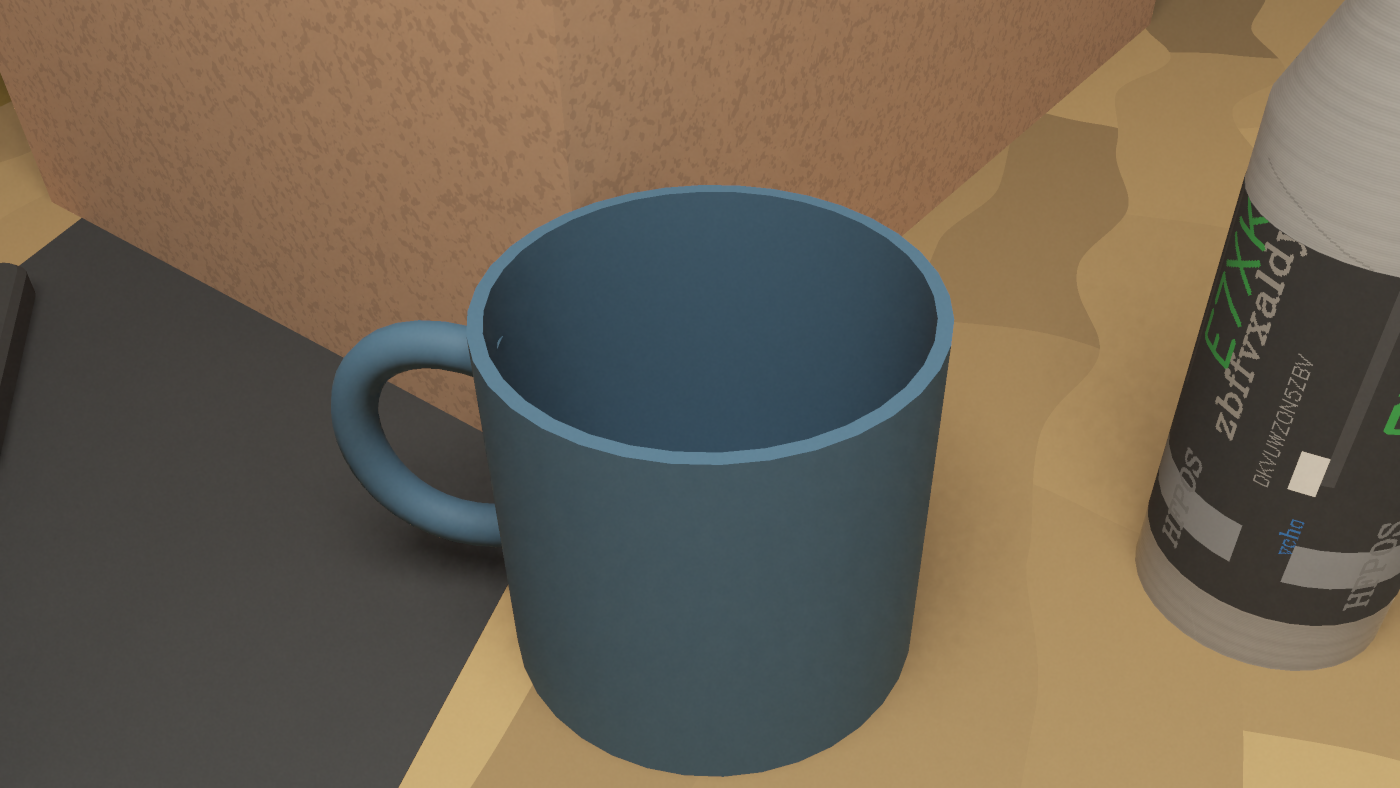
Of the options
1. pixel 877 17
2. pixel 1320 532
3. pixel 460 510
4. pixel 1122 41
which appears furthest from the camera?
pixel 1122 41

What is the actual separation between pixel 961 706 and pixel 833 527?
0.074 metres

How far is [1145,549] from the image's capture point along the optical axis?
28.4cm

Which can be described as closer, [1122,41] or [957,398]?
[957,398]

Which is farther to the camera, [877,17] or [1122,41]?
[1122,41]

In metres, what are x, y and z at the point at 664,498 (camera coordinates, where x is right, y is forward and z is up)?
(-0.006, 0.201, -0.017)

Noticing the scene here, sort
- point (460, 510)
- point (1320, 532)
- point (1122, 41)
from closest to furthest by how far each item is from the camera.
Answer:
point (1320, 532) < point (460, 510) < point (1122, 41)

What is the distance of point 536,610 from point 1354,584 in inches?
6.57

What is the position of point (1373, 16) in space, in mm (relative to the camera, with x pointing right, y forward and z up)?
(110, 200, 62)

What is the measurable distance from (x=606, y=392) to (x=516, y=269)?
5.1 centimetres

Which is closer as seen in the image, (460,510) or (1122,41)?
(460,510)

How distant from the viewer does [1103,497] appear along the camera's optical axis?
12.23 inches

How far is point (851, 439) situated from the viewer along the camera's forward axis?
0.200 metres

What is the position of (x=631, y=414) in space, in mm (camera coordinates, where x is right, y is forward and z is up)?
(-17, 297, -5)

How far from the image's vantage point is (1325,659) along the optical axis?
0.870ft

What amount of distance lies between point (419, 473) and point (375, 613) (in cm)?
4.8

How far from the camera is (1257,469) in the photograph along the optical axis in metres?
0.241

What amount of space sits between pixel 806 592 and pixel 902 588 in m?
0.032

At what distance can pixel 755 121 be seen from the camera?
309mm

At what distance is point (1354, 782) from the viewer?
24.5 cm

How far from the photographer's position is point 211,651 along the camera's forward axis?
276 mm

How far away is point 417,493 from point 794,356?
0.301 feet

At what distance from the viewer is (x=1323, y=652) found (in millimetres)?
263
